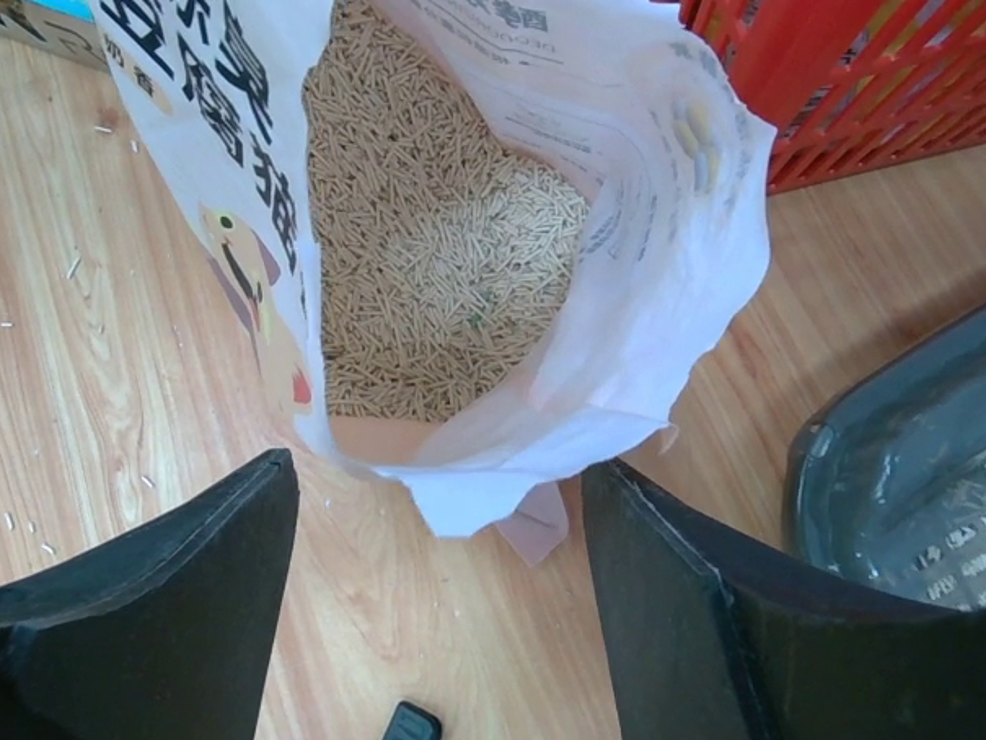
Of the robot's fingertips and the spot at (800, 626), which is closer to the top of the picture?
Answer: The robot's fingertips are nearer the top of the picture than the spot at (800, 626).
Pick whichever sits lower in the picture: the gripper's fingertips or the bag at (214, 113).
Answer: The gripper's fingertips are lower in the picture.
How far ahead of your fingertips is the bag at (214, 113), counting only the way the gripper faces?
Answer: Around 79 millimetres to go.
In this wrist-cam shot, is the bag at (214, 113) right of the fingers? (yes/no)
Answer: no
